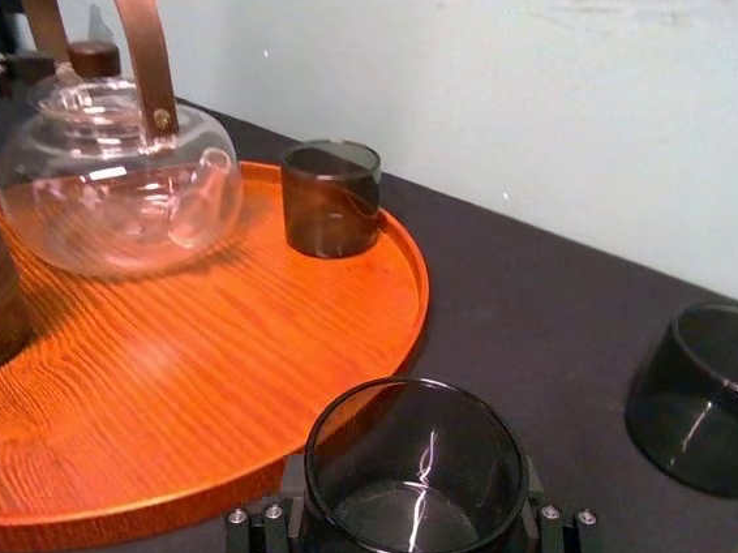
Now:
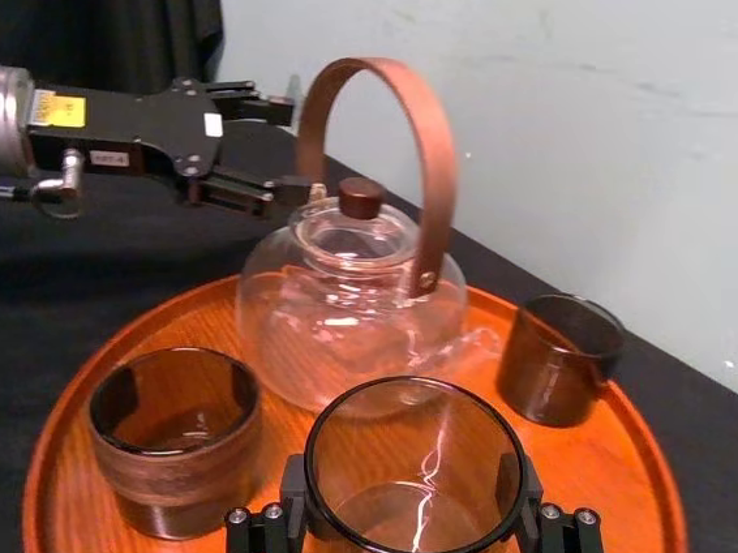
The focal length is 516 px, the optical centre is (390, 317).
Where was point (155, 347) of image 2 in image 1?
out of view
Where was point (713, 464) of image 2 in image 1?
[479, 266]
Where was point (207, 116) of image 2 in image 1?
out of view
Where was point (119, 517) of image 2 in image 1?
out of view
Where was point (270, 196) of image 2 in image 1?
[2, 68]
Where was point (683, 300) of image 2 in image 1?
[460, 146]
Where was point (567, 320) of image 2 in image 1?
[336, 163]
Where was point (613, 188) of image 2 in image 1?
[385, 54]
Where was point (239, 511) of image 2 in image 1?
on the gripper
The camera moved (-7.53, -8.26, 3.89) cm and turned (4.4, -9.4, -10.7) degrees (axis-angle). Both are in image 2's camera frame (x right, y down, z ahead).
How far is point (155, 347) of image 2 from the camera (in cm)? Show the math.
In image 1: out of view, so can't triangulate
Estimated depth ≈ 33.6 cm
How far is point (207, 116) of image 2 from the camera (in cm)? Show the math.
In image 1: out of view, so can't triangulate
Estimated depth ≈ 31.4 cm
